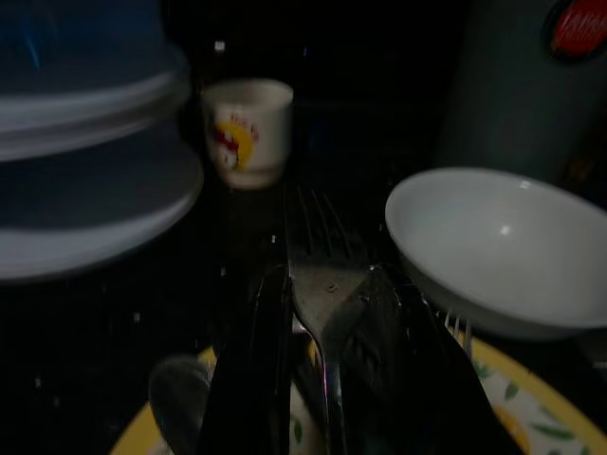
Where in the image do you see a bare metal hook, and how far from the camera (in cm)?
This photo doesn't show any bare metal hook.
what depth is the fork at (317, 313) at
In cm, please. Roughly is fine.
approximately 9 cm
